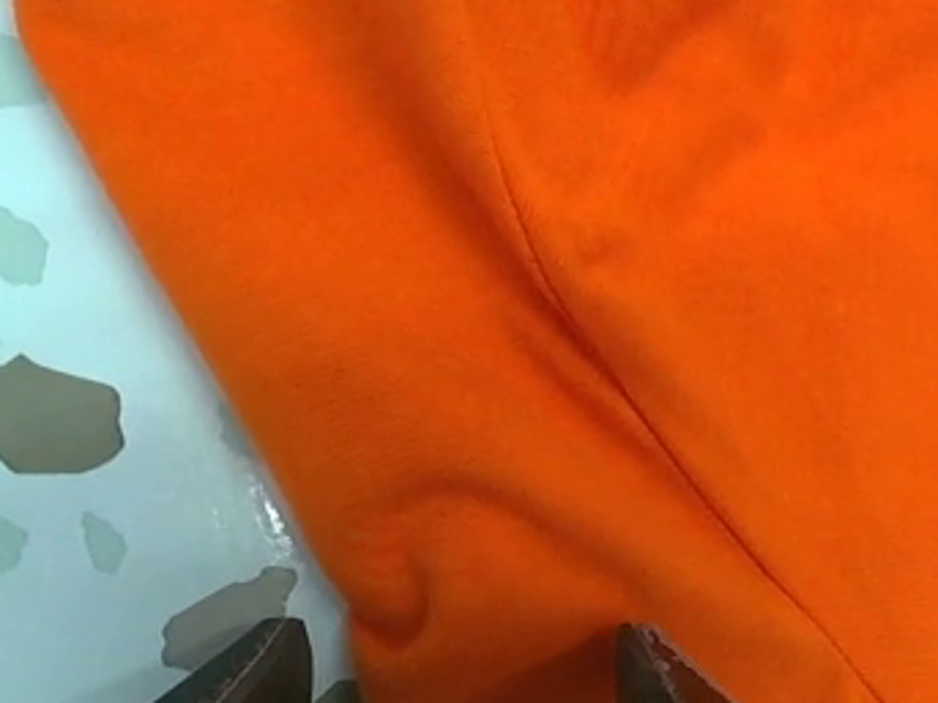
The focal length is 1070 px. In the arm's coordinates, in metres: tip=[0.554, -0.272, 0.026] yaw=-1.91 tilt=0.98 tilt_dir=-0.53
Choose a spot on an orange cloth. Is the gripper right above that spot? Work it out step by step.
Orange cloth: pixel (783, 233)
Spot straight below the gripper: (459, 644)
Error right in the picture ≈ 0.053 m
Error up in the picture ≈ 0.064 m
Picture right, in the arm's axes = (cos(yaw), sin(yaw)) = (cos(-1.91), sin(-1.91)) = (-0.333, -0.943)
Picture up, in the arm's axes = (-sin(yaw), cos(yaw)) = (0.943, -0.333)
Move = error right × picture right + error up × picture up = 0.053 × (-0.333, -0.943) + 0.064 × (0.943, -0.333) = (0.043, -0.071) m
Target = tip + move = (0.554, -0.272) + (0.043, -0.071) = (0.597, -0.343) m
Length of the move = √(0.043² + (-0.071)²) = 0.083 m
Lined up (within 0.02 m)? 0.083 ≥ 0.02, so no
